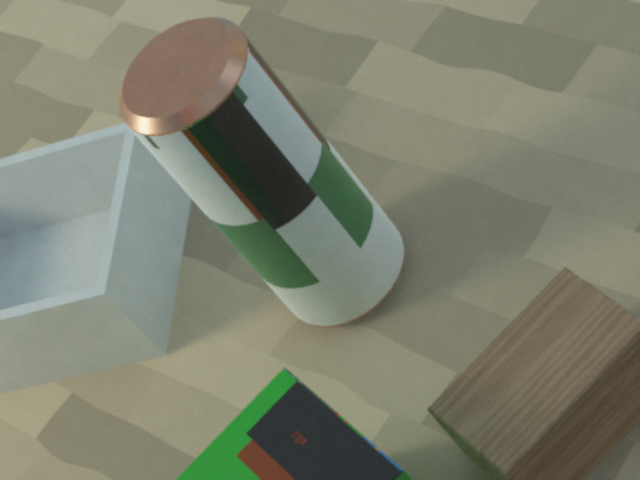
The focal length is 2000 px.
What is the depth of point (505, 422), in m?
0.675
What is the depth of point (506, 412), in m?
0.677
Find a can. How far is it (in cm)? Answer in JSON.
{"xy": [261, 170], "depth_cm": 71.6}
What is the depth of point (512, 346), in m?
0.692
